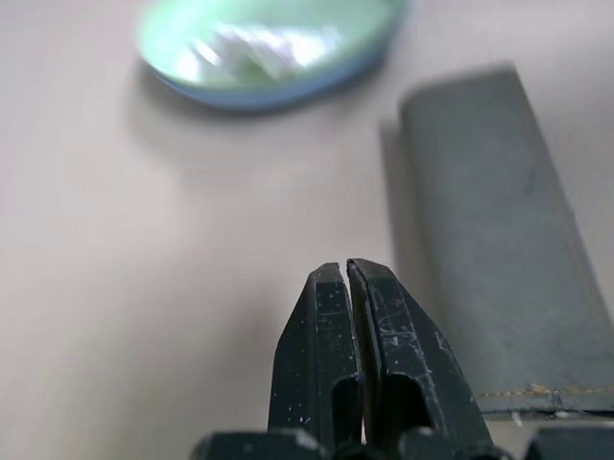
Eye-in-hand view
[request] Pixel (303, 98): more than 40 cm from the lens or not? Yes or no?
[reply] no
